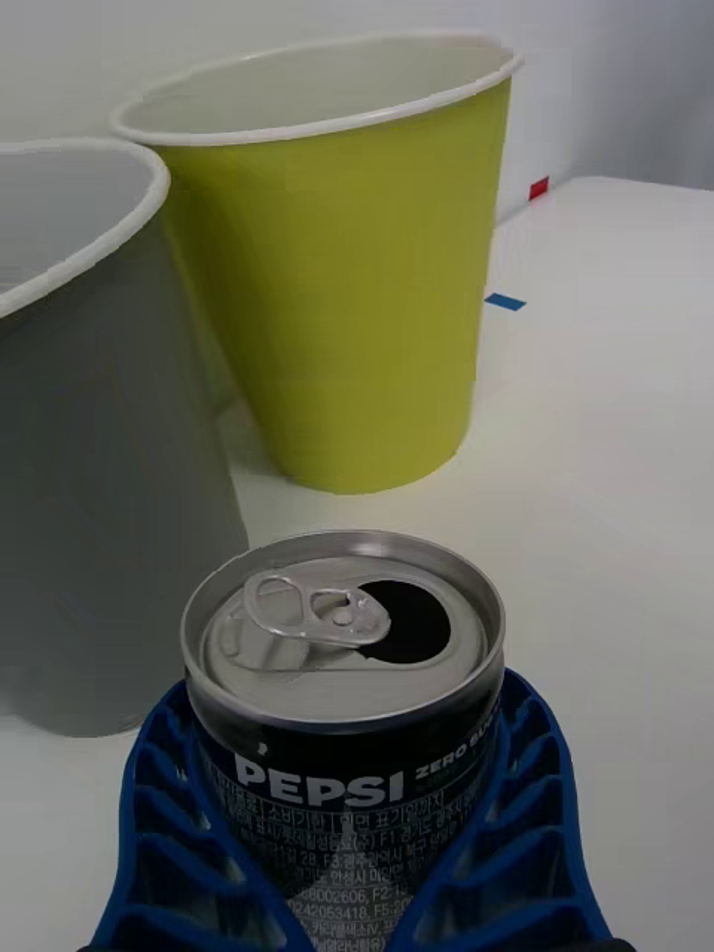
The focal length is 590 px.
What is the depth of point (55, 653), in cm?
23.9
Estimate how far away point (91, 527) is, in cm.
20.8
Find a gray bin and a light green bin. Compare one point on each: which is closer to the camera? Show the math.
Gray bin: at (89, 448), depth ≈ 19.0 cm
Light green bin: at (350, 284), depth ≈ 28.4 cm
Depths: 19.0 < 28.4
Closer to the camera: gray bin
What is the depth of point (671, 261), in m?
0.572
